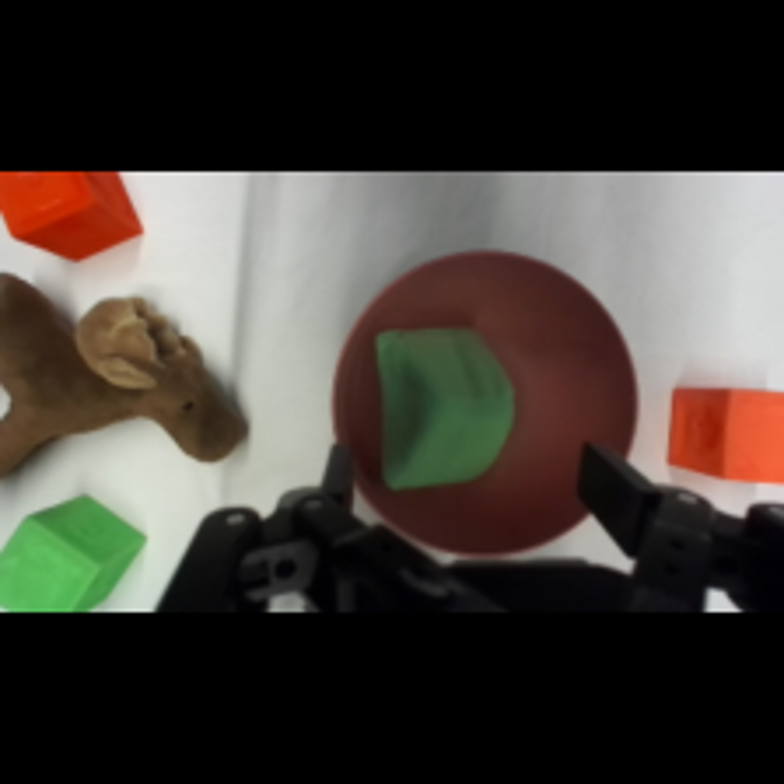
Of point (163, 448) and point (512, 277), point (163, 448) is lower.
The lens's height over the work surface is three hundred seven millimetres.
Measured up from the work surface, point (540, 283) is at fifty-five millimetres.
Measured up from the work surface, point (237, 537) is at two hundred thirteen millimetres.
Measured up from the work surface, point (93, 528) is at twenty-two millimetres.
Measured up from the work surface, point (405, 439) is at forty-two millimetres.
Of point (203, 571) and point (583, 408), point (583, 408) is lower.
